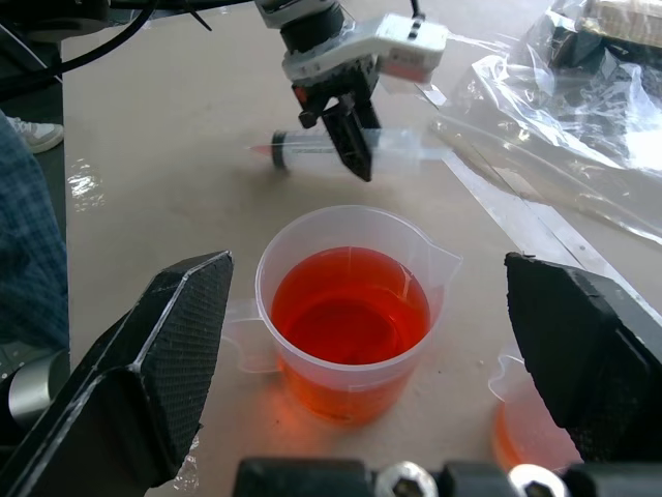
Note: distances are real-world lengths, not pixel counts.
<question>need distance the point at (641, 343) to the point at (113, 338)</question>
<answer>3 in.</answer>
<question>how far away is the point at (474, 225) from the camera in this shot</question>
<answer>13 in.</answer>
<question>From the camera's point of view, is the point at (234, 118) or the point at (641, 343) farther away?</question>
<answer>The point at (234, 118).</answer>
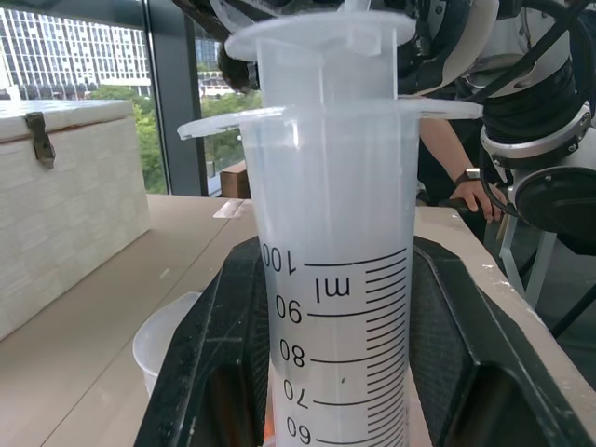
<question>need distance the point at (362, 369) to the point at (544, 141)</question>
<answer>9 in.</answer>
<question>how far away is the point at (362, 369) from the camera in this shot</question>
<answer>3 in.</answer>
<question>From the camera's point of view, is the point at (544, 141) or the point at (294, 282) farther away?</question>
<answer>The point at (544, 141).</answer>
